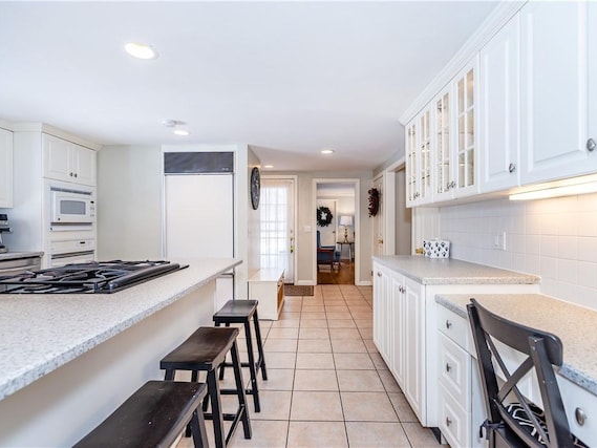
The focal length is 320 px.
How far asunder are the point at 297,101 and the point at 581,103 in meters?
1.91

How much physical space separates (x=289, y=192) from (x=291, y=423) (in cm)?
459

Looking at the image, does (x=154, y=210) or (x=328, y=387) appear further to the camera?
(x=154, y=210)

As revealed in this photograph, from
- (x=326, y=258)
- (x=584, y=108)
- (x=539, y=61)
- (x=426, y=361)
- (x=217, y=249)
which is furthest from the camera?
(x=326, y=258)

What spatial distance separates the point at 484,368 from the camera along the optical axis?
3.64 ft

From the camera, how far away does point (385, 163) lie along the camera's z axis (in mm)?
5145

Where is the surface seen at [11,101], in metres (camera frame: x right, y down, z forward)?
(-2.33, -1.00, 2.60)

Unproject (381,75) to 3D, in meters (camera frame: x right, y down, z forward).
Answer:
(0.56, -1.00, 2.14)

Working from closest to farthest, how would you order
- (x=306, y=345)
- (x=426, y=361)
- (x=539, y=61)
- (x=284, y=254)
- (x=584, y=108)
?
1. (x=584, y=108)
2. (x=539, y=61)
3. (x=426, y=361)
4. (x=306, y=345)
5. (x=284, y=254)

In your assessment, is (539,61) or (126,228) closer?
(539,61)

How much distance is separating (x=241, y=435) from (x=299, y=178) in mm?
4795

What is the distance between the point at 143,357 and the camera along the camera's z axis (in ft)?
5.01

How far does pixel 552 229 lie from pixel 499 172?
42 cm

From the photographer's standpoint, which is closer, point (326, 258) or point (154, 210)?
point (154, 210)

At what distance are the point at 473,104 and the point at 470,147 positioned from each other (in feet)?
0.76

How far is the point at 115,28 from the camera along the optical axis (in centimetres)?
164

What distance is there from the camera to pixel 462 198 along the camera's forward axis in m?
2.01

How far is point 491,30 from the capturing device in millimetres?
1553

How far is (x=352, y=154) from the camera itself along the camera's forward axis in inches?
184

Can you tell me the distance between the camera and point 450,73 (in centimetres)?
200

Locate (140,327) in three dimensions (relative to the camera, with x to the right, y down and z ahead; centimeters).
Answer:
(-74, 49, 150)

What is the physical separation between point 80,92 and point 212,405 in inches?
96.1

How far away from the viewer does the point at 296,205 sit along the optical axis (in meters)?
6.10
